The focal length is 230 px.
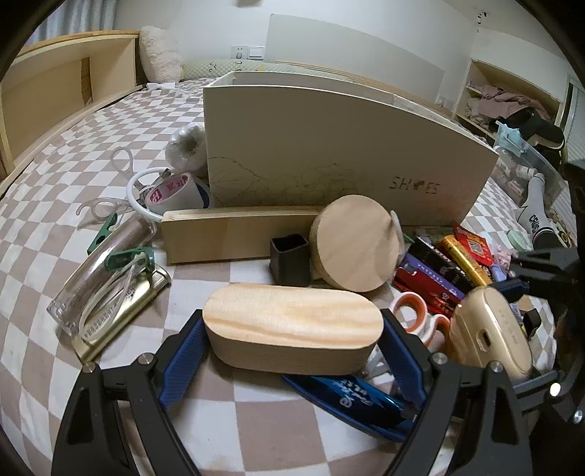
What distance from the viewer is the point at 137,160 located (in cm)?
23.8

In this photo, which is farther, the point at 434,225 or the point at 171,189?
the point at 434,225

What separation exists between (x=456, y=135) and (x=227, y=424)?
0.863 ft

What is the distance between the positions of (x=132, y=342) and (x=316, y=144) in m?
0.170

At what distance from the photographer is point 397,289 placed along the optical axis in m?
0.159

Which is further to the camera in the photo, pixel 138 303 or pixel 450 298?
pixel 450 298

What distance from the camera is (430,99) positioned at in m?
1.050

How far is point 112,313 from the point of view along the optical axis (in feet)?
0.307

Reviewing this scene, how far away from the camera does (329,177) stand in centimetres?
16.2

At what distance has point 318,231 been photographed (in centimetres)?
13.8

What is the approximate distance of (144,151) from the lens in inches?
10.27

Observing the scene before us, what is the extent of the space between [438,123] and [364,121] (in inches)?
2.81

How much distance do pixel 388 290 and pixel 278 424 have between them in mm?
120

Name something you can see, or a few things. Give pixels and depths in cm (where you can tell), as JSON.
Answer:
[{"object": "oval pale wooden box", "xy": [293, 328], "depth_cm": 9.2}, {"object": "checked bedspread", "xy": [55, 176]}]

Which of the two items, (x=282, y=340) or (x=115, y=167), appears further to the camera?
(x=115, y=167)

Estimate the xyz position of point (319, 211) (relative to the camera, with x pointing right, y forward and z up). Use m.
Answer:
(0.021, 0.160, 0.028)

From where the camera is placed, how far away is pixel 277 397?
0.096m

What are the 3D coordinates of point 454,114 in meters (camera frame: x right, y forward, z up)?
(1.222, 1.104, 1.016)
